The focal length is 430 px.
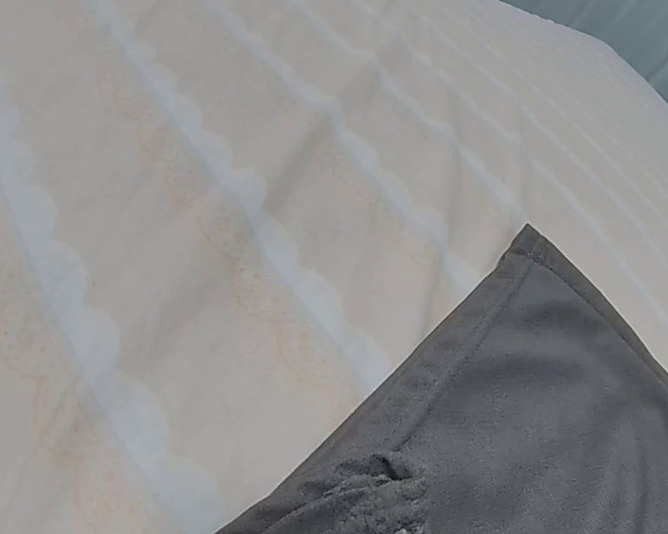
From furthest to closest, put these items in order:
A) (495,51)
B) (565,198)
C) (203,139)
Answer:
(495,51), (565,198), (203,139)

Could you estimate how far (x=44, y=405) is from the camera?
0.372ft

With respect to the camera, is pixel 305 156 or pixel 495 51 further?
pixel 495 51

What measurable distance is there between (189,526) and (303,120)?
19.2 cm

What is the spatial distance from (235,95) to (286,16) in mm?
125

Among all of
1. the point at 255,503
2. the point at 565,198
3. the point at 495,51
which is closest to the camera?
the point at 255,503

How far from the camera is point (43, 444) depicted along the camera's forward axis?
0.352 ft

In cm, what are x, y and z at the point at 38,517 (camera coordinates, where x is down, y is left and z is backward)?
(6.3, 8.3, -9.6)

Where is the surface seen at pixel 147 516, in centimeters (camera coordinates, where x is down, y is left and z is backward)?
(6.6, 5.4, -10.5)

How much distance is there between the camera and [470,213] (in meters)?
0.23

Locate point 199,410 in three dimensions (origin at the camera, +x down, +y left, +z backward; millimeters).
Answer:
(43, 42, -128)

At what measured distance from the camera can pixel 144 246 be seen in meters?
0.15

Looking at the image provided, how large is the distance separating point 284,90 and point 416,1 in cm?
30.7

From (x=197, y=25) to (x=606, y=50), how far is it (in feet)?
3.77

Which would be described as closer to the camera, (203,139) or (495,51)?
(203,139)

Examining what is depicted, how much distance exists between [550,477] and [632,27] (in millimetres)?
1609

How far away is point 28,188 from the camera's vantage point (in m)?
0.15

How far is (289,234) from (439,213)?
8.5cm

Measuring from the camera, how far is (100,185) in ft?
0.53

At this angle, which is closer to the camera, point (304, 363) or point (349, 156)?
point (304, 363)

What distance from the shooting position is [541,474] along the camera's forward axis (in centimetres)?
14.2

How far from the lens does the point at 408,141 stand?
25.2 centimetres

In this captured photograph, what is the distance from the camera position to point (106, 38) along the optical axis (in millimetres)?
217
